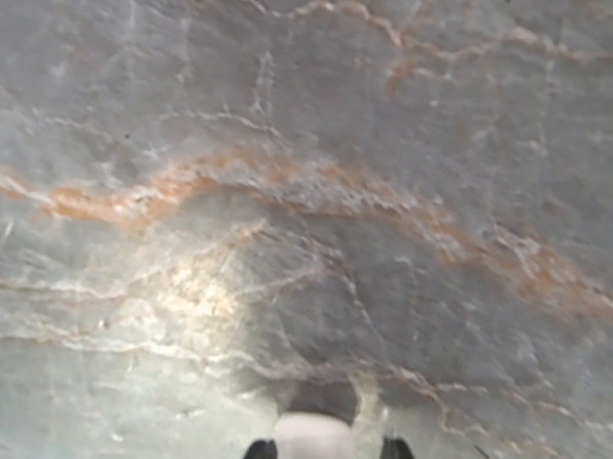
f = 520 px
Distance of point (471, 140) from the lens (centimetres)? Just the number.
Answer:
9.1
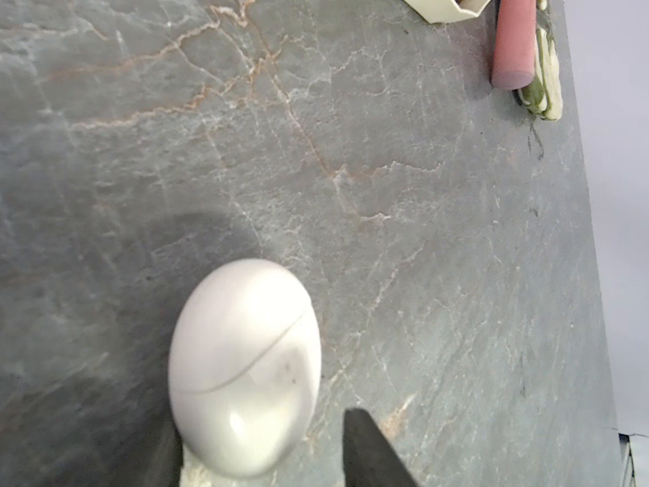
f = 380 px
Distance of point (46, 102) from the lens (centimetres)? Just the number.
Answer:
7.5
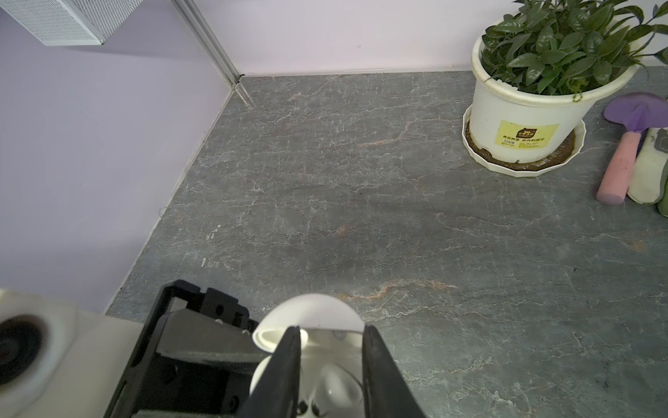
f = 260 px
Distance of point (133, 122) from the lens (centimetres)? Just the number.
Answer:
52.9
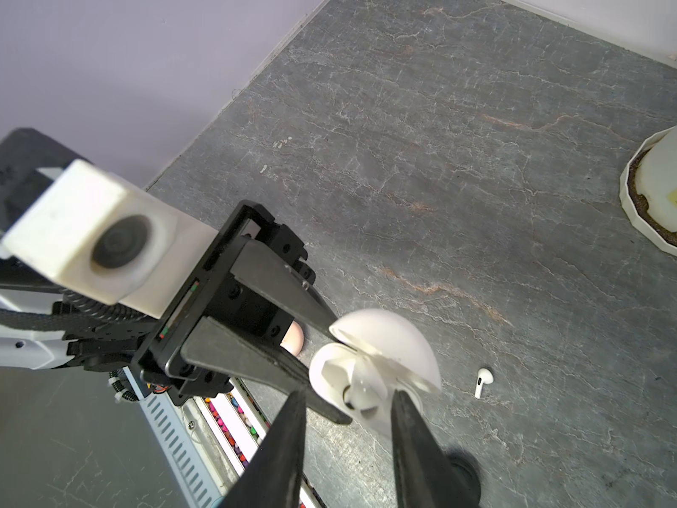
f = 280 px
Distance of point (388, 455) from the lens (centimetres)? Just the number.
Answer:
34.0
